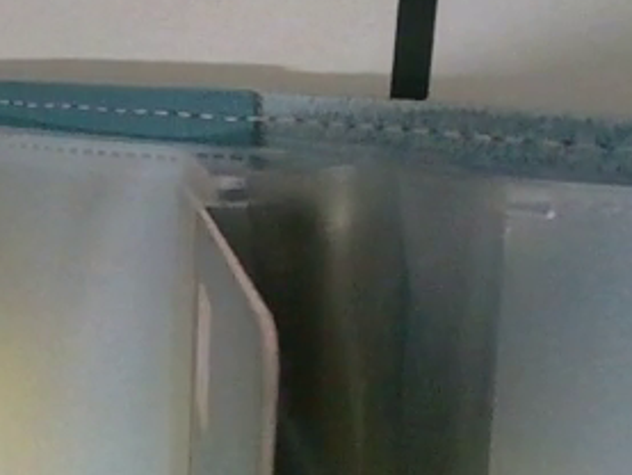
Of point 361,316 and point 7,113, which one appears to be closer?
point 361,316

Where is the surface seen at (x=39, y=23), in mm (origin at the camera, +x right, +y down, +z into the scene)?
(-36, -28, 115)

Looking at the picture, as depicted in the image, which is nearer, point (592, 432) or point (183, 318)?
point (592, 432)

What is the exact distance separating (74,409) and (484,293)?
5.9 cm

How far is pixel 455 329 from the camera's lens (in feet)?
0.28

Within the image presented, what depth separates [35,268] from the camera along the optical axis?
0.11m

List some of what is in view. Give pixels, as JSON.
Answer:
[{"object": "upright card", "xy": [229, 414]}]

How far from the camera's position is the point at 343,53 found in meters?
0.09

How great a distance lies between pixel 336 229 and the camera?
0.09m

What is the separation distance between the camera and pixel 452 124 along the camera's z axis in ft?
0.28

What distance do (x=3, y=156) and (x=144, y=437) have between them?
41 millimetres

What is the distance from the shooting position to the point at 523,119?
8.3 cm

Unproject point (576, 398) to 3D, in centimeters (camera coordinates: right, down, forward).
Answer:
(2.1, 1.3, 7.8)

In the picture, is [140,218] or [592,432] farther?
[140,218]

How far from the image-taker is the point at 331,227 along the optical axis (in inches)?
3.51

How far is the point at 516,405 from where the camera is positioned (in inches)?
3.20

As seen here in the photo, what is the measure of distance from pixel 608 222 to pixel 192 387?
0.152 ft
